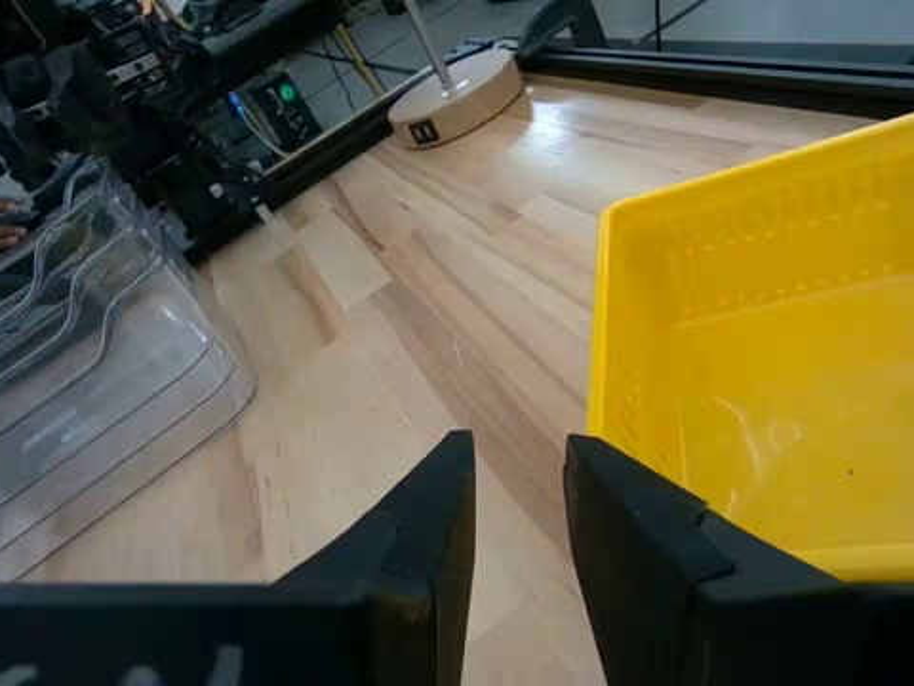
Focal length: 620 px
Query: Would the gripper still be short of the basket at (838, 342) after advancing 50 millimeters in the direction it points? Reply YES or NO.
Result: YES
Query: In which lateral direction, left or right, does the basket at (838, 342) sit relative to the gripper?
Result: My answer: right.
